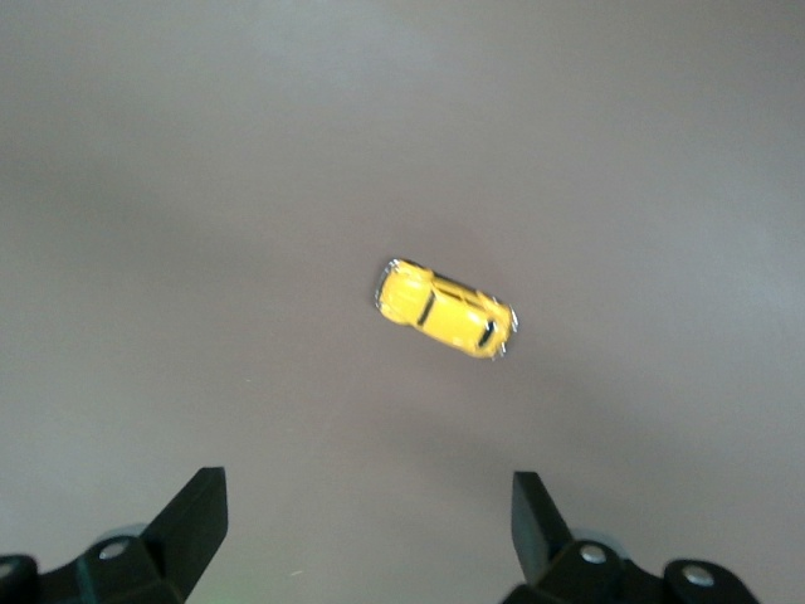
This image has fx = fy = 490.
jaw tip to the yellow beetle car distance: 21 centimeters.
